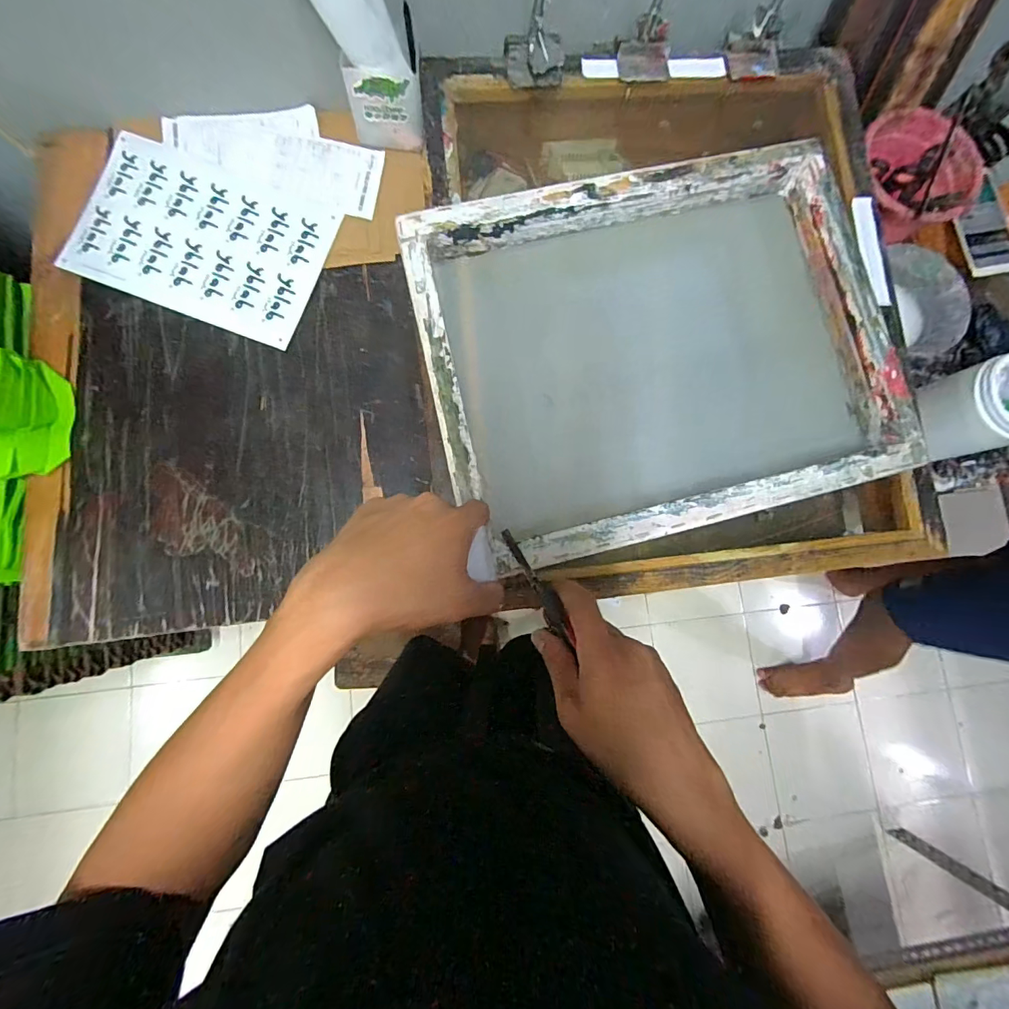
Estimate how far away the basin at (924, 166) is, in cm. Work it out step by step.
Edge pixels: (904, 109), (904, 241)
Actual size: about 16.7 cm
Size in the image = 241 - 109 = 132 px
Focal length: about 440 px
Depth = focal length * actual size / size in the image = 440 * 16.7 / 132 = 55.7 cm
